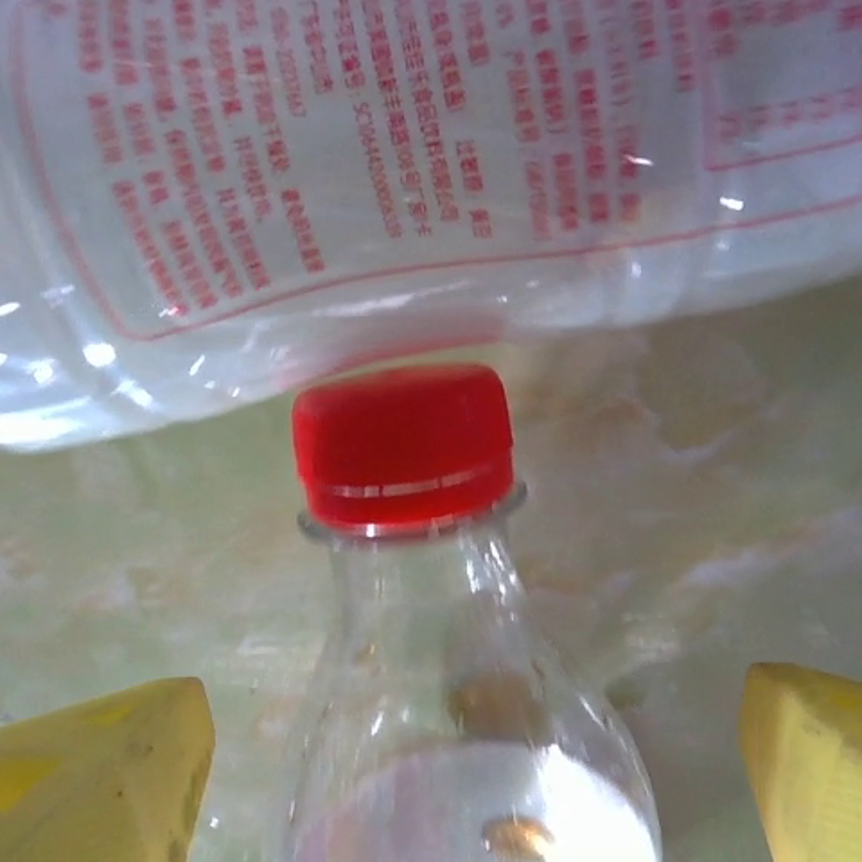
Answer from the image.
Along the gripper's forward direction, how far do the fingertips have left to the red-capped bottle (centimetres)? 0.9 cm
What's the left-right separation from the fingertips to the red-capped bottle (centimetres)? 0.3 cm to the left
